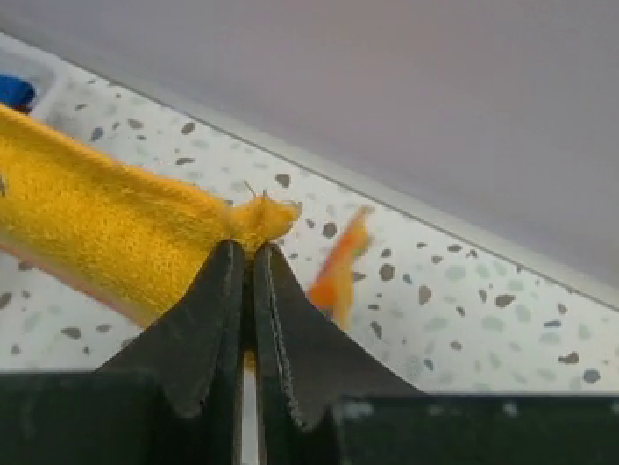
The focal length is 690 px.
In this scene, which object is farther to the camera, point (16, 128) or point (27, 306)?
point (27, 306)

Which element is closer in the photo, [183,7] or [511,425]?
[511,425]

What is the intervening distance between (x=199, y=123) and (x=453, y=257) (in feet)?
1.026

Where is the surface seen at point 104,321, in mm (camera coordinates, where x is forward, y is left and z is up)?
(636, 191, -83)

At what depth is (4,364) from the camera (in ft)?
1.995

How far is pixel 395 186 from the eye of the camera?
733mm

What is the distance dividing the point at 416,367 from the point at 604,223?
0.700ft

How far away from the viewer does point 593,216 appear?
0.640 metres

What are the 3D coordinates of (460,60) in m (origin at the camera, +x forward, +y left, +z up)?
(0.573, -0.125, 0.143)

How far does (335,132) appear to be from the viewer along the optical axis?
72.4 cm

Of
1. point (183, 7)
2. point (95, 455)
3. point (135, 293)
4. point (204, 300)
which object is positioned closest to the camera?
point (95, 455)

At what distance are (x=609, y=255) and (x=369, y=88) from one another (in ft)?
0.897

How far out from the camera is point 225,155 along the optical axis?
0.748m

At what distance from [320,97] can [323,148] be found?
0.071 meters

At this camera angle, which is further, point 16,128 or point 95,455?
point 16,128

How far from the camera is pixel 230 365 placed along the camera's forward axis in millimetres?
88

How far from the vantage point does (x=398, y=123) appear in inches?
26.34

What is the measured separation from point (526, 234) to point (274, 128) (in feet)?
0.935

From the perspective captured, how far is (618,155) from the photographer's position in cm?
57.4

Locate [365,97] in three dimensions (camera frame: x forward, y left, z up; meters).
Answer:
(0.662, -0.053, 0.130)

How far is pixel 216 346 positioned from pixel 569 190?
59.4 centimetres

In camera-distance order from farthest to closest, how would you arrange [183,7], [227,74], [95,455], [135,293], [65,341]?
[227,74] → [183,7] → [65,341] → [135,293] → [95,455]

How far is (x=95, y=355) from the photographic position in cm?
61.8
